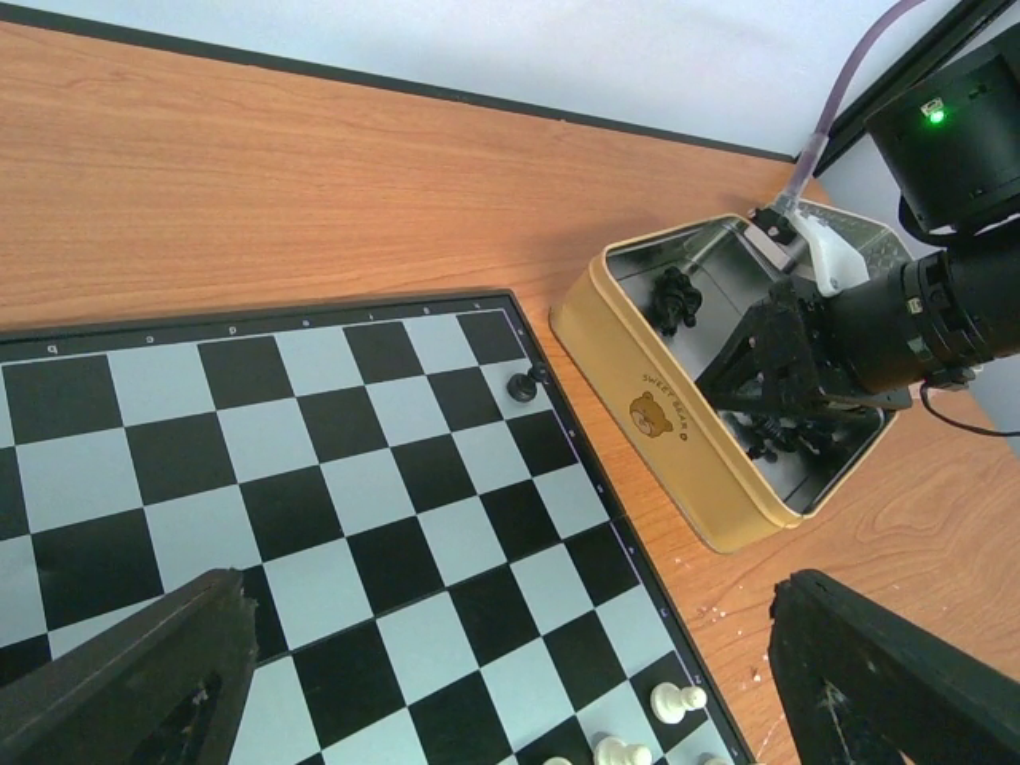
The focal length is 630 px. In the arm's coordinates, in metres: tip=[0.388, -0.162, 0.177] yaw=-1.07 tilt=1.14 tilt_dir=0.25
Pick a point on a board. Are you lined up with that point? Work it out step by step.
Board: pixel (466, 609)
Spot straight below the gripper: (302, 733)
Error right in the image ≈ 0.056 m
Error up in the image ≈ 0.047 m
Image right, in the arm's axes = (cos(yaw), sin(yaw)) = (cos(-1.07), sin(-1.07)) = (0.480, -0.877)
Image up, in the arm's axes = (-sin(yaw), cos(yaw)) = (0.877, 0.480)
Move = error right × image right + error up × image up = 0.056 × (0.480, -0.877) + 0.047 × (0.877, 0.480) = (0.068, -0.027) m
Goal = tip + move = (0.388, -0.162) + (0.068, -0.027) = (0.456, -0.189) m
Distance to move = √(0.068² + (-0.027)²) = 0.073 m
Lined up (within 0.02 m)? 0.073 ≥ 0.02, so no
